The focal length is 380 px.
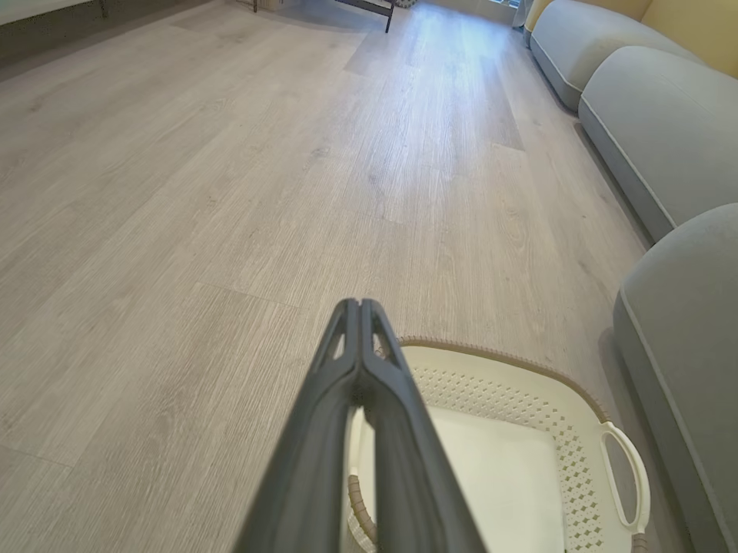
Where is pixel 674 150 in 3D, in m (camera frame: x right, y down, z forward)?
(0.809, -0.335, 0.959)

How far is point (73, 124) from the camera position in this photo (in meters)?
0.897

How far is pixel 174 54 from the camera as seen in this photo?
1284 millimetres

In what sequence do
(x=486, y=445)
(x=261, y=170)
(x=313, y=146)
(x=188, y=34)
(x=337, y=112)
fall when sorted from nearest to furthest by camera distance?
(x=486, y=445), (x=261, y=170), (x=313, y=146), (x=337, y=112), (x=188, y=34)

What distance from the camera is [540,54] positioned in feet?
6.928

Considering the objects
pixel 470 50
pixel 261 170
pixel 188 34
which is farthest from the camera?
pixel 470 50

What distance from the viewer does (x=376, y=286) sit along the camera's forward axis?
0.723 metres

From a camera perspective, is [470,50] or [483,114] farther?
[470,50]

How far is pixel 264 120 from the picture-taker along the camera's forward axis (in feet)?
3.551

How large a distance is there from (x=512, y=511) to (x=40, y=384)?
0.626 meters

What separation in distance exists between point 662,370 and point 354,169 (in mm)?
779

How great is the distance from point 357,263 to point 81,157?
668mm

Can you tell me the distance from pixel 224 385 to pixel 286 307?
0.164 m

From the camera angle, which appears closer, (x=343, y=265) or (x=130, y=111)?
(x=343, y=265)

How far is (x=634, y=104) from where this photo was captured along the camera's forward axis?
117.7 centimetres

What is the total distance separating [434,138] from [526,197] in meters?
0.363

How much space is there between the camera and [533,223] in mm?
994

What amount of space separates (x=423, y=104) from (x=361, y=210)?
76.7 centimetres

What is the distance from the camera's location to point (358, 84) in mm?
1428

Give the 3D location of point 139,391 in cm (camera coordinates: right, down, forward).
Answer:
(-31.1, 15.6, 50.7)

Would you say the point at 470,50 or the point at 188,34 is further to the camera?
the point at 470,50

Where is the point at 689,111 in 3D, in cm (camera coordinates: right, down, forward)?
(85.3, -43.9, 95.3)

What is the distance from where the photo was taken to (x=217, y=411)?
50.9 centimetres
